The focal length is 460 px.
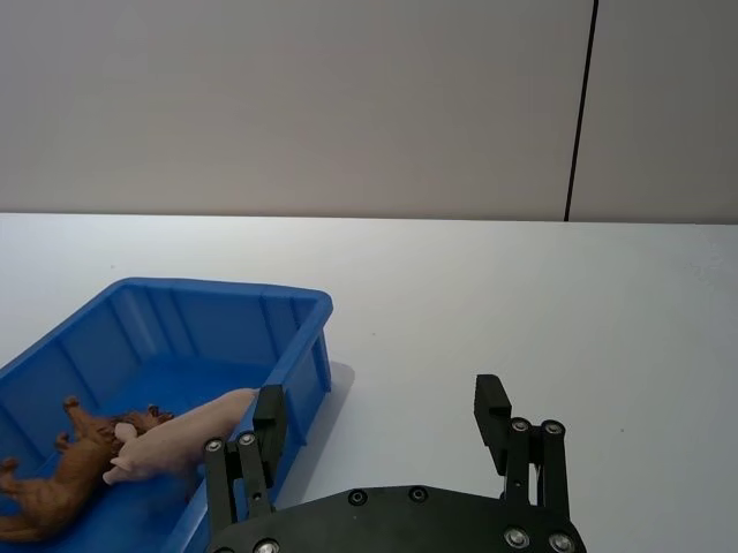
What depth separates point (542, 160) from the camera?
477 mm

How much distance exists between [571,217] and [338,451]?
372 mm

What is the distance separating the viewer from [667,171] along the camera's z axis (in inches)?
17.75

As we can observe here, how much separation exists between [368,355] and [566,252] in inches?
9.12

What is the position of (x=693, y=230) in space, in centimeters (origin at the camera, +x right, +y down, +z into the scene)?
(32.8, -4.6, 45.2)

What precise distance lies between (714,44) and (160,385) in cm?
53.6

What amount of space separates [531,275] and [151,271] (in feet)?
1.31

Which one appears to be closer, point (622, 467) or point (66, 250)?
point (622, 467)

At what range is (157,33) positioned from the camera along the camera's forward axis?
49.9 cm

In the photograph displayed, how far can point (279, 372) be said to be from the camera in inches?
9.60

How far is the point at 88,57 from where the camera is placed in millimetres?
529

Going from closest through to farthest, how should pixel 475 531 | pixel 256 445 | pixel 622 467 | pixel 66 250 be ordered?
pixel 475 531 → pixel 256 445 → pixel 622 467 → pixel 66 250

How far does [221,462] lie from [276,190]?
0.47 m

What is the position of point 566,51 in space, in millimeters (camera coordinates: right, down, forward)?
(185, -210, 418)

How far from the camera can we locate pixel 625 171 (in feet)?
1.51

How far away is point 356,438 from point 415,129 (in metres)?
0.34

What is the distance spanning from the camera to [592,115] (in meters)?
0.44

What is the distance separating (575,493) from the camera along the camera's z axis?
0.25 meters

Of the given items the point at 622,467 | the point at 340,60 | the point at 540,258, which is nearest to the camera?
the point at 622,467

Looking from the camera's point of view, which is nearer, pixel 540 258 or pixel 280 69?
pixel 540 258

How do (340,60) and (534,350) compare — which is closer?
(534,350)

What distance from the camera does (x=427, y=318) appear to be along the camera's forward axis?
38.4cm

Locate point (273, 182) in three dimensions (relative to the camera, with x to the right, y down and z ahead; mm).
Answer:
(-117, -118, 568)
